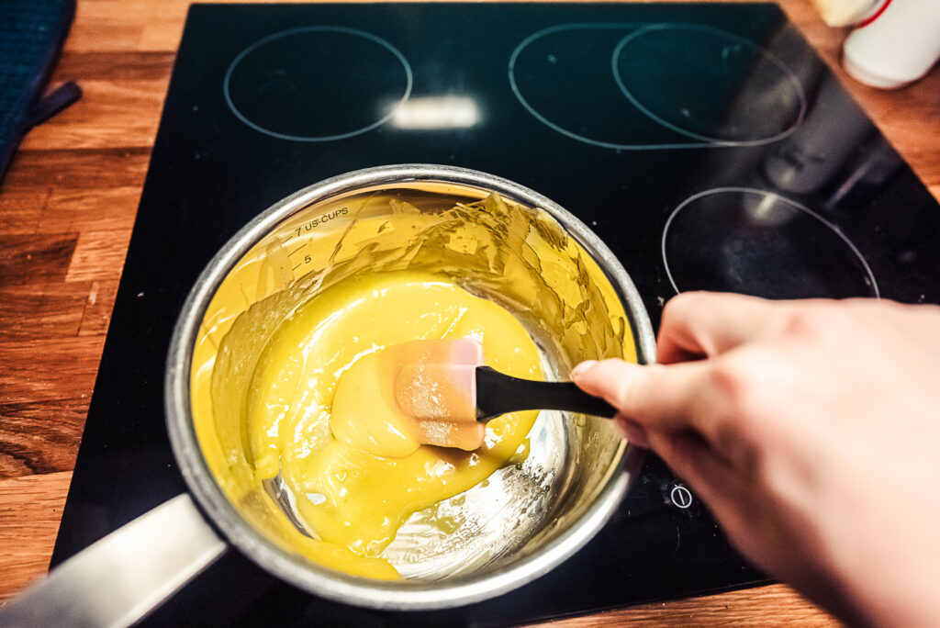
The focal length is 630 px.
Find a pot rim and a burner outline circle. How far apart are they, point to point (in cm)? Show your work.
Pot rim: pixel (334, 577), depth ≈ 21.1 cm
Burner outline circle: pixel (614, 72), depth ≈ 47.1 cm
Offset in the image plane ≈ 30.8 cm
Depth offset = 47.1 − 21.1 = 26.0 cm
Total distance = √(offset in the image plane² + depth offset²) = √(30.8² + 26.0²) = 40.3 cm
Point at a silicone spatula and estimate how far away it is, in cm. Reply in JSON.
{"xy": [476, 395], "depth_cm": 29.7}
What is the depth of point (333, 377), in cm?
33.3
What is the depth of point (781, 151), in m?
0.436
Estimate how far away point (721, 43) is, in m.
0.501
